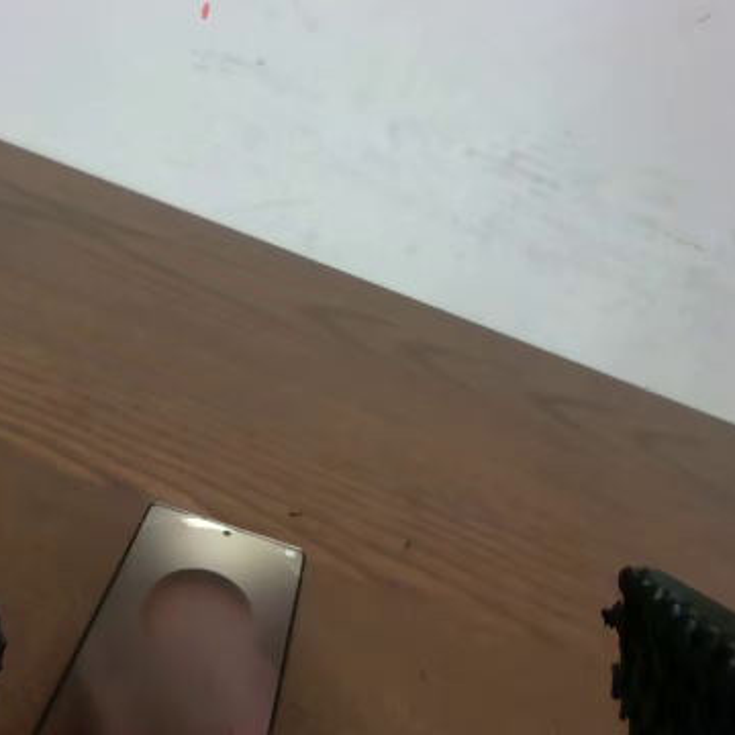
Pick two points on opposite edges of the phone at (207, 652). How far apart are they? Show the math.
True size ≈ 7.8 cm
Edge pixels: (94, 615), (280, 676)
Size in the image = √((280 − 94)² + (676 − 615)²) = 196 px
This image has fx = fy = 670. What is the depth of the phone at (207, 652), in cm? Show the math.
Distance from the camera = focal length × true size / size in the image = 670 × 7.8 / 196 = 26.7 cm
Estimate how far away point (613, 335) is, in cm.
62.1
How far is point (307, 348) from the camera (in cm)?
48.3
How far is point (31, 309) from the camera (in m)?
0.406
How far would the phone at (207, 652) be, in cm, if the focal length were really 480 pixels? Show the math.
Distance from the camera = focal length × true size / size in the image = 480 × 7.8 / 196 = 19.1 cm
